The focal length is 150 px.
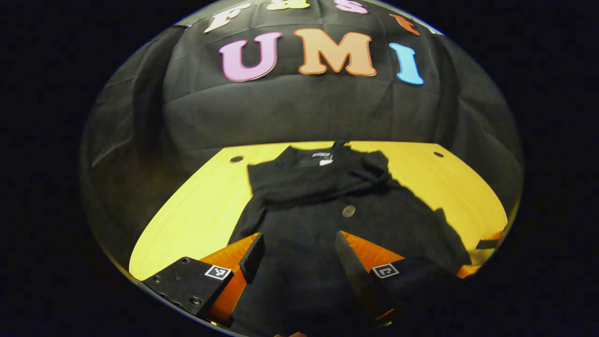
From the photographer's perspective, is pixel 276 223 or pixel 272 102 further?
pixel 272 102

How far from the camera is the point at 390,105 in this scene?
500 mm

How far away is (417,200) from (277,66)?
2.239 feet

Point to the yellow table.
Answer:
[196,206]

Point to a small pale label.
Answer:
(324,159)

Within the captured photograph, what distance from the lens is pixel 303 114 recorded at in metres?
0.582

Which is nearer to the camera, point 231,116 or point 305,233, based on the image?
point 305,233

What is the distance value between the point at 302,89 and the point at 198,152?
639mm

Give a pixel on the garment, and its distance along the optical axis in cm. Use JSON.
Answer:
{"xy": [323, 220], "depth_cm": 22.6}

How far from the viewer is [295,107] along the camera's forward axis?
564 mm

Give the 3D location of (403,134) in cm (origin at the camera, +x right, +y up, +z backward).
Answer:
(49.8, 19.5, -56.7)

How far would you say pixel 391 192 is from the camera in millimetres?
257

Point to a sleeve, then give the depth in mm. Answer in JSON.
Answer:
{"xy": [323, 180], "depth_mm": 277}

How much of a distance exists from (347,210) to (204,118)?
72.2 cm

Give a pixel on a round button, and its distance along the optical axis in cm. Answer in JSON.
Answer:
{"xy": [348, 211], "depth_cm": 23.6}

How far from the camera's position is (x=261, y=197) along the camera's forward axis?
250mm

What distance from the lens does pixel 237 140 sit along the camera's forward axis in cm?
64.2

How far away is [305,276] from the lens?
5.55 inches

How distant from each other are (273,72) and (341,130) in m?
0.407

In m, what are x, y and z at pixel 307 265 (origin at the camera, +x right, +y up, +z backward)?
(0.011, -0.142, -0.157)

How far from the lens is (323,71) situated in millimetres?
462

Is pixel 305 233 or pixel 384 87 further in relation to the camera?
pixel 384 87
